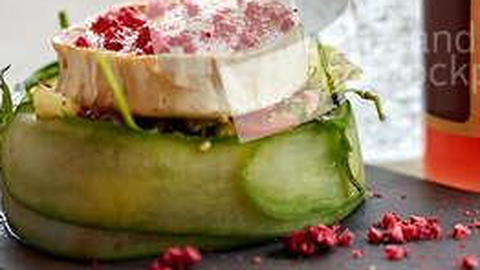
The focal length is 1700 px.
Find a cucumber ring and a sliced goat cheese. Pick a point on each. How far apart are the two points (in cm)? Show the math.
Cucumber ring: at (163, 188), depth ≈ 46.2 cm
Sliced goat cheese: at (187, 54), depth ≈ 46.7 cm
Offset across the image ≈ 3.7 cm
Depth offset = 46.7 - 46.2 = 0.5 cm
Distance = sqrt(offset across the image^2 + depth offset^2) = sqrt(3.7^2 + 0.5^2) = 3.7 cm
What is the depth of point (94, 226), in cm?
46.5
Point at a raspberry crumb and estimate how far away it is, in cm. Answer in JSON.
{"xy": [312, 239], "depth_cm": 47.0}
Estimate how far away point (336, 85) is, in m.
0.502
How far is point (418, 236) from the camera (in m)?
0.478
